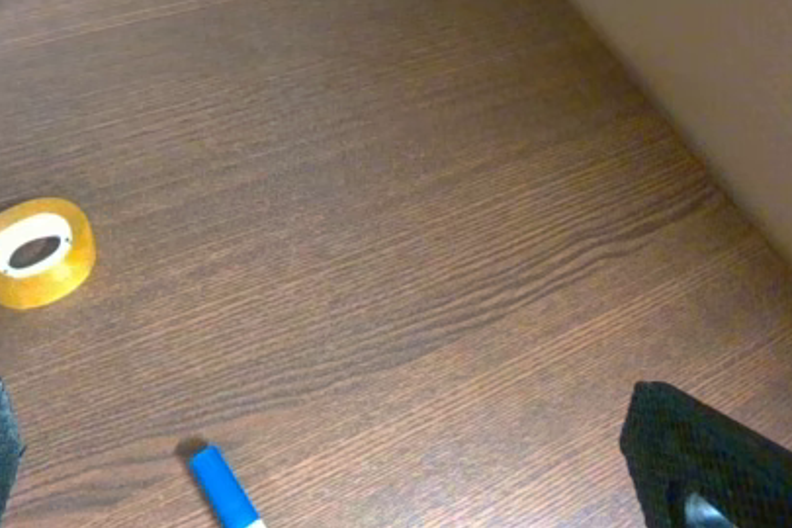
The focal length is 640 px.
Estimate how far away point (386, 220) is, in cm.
38.2
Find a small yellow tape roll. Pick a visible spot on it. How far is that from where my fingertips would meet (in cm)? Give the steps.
Where the fingertips would meet: at (323, 410), depth: about 9.5 cm
Small yellow tape roll: at (28, 286), depth: about 31.1 cm
Forward = object depth - fingertip depth = 31.1 - 9.5 = 21.6 cm
Right of the fingertips: about -14.6 cm
Down from the fingertips: about 1.9 cm
Total distance = sqrt(forward^2 + right^2 + down^2) = sqrt(21.6^2 + (-14.6)^2 + 1.9^2) = 26.1 cm
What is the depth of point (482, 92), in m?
0.450
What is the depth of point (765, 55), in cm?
39.9
